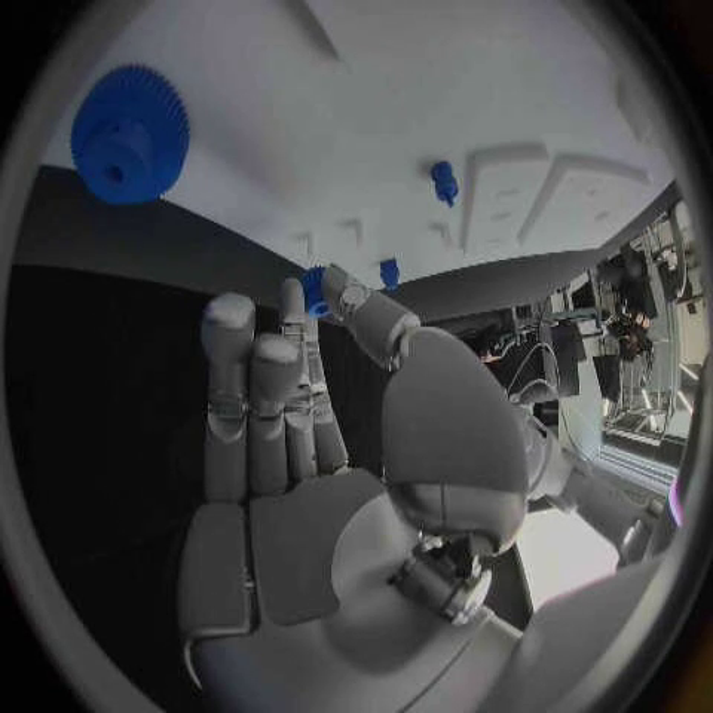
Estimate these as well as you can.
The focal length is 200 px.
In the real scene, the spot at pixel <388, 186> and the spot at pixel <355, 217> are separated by 3.5 centimetres, point to point.
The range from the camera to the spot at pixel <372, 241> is 17.4 centimetres.
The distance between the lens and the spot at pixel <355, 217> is 13.9 centimetres.
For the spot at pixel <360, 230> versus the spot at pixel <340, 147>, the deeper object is the spot at pixel <360, 230>.
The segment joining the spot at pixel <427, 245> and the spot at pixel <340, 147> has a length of 13.3 centimetres.
